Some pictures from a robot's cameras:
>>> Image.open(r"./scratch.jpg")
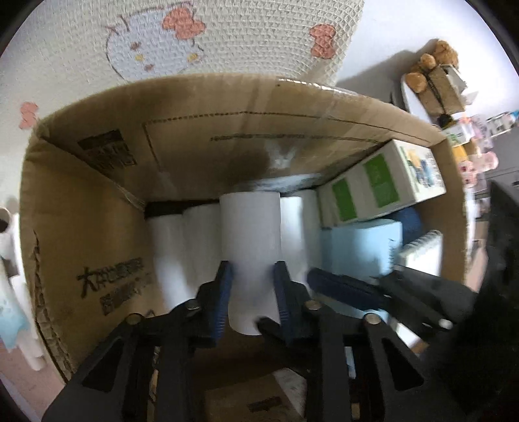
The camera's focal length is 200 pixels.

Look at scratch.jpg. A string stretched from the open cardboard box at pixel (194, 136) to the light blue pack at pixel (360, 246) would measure 131 millimetres.
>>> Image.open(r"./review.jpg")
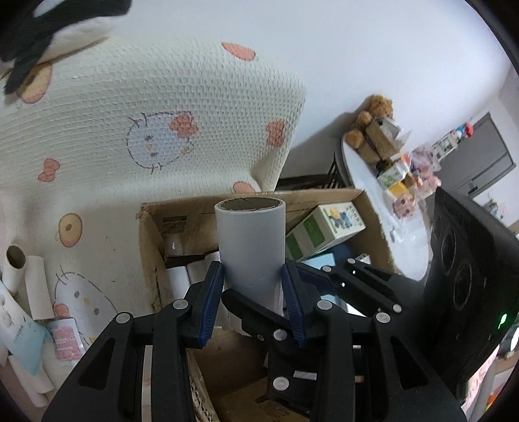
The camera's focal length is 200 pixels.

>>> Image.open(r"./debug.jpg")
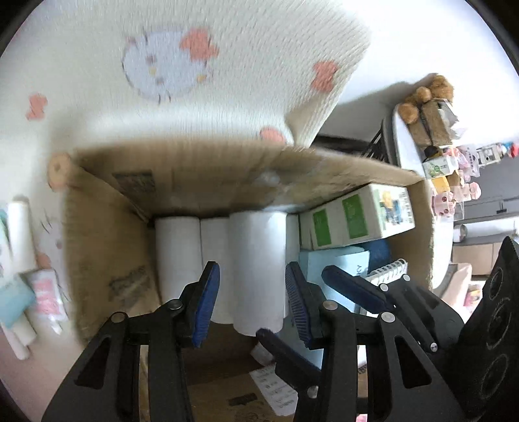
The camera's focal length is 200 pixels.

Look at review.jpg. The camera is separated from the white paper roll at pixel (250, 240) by 105 millimetres.
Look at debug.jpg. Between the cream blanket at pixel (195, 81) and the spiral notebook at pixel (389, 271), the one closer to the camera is the spiral notebook.
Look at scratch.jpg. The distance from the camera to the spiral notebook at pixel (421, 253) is 128 millimetres.
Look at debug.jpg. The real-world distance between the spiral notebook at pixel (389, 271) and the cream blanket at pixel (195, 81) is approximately 310 millimetres.
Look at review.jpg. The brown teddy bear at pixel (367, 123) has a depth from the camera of 567 millimetres.
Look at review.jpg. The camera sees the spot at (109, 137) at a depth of 195 millimetres.
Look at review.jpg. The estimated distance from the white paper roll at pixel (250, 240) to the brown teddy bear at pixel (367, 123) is 691 millimetres.
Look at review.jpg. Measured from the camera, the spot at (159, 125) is 225 millimetres away.
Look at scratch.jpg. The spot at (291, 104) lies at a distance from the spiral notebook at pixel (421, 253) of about 164 millimetres.
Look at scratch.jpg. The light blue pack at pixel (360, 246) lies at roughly 133 millimetres from the camera.
